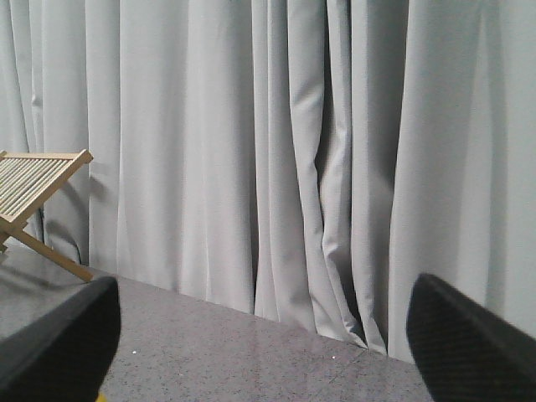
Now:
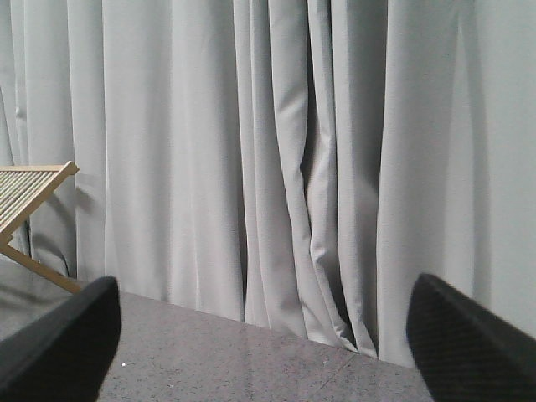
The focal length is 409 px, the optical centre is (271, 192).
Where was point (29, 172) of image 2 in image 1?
[44, 160]
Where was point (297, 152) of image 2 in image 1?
[312, 145]
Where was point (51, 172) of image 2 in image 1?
[66, 160]
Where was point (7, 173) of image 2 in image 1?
[23, 160]
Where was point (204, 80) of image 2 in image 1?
[220, 72]
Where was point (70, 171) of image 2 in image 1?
[85, 159]
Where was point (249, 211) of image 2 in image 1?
[261, 204]
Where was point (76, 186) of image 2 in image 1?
[90, 174]
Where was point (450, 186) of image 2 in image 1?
[467, 184]
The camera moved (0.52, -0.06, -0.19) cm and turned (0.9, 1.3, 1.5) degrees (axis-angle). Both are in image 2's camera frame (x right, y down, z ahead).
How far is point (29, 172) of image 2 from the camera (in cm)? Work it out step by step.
In image 1: (44, 160)
Lens distortion: small
Corrected for the turn = (44, 160) rotated by (-0.9, -1.3, -1.5) degrees = (31, 172)
Disparity in x = 31 − 29 = 2 px, too small to triangulate
Depth by eye ≈ 87.2 cm
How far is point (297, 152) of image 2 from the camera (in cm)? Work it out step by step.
In image 1: (312, 145)
Lens distortion: small
Corrected for the turn = (312, 145) rotated by (-0.9, -1.3, -1.5) degrees = (301, 151)
Disparity in x = 301 − 297 = 4 px, too small to triangulate
Depth by eye ≈ 57.7 cm
